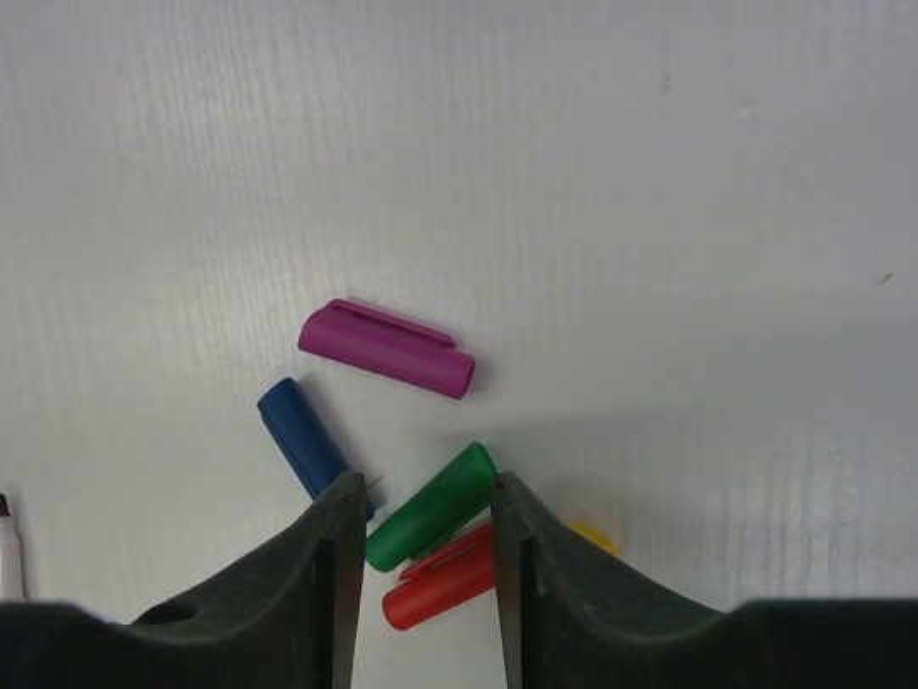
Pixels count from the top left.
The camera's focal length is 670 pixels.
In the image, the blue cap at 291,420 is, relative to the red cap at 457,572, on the left.
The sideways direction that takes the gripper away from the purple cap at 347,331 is right.
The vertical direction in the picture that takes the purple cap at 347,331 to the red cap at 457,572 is down.
